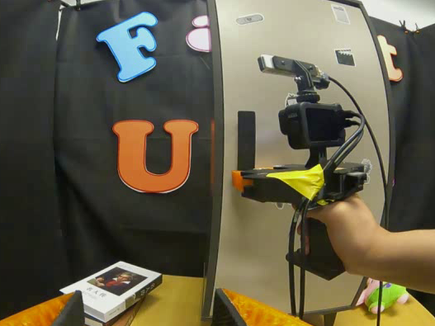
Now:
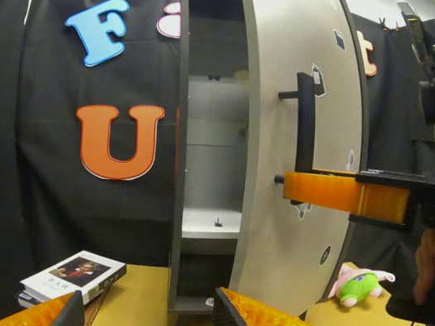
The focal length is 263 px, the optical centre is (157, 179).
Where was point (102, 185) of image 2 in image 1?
[139, 198]
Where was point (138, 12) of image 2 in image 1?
[166, 27]
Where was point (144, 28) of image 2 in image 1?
[174, 42]
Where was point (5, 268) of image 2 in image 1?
[43, 278]
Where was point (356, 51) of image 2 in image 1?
[380, 57]
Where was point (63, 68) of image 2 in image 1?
[97, 83]
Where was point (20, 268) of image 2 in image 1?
[58, 278]
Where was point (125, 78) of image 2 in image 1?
[159, 93]
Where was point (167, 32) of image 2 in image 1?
[196, 46]
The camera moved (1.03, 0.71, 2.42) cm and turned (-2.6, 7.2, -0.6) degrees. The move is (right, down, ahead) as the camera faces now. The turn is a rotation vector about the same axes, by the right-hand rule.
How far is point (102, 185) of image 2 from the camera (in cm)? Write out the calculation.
Match in image 1: (139, 198)
Lens distortion: small
Corrected for the turn = (139, 198) rotated by (2.6, -7.2, 0.6) degrees = (105, 186)
Parallax in x = 105 - 102 = 3 px, too small to triangulate
Depth by eye ~ 91.9 cm
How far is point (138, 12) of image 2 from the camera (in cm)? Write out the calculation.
Match in image 1: (166, 27)
Lens distortion: too large to triangulate
Depth by eye ~ 83.8 cm
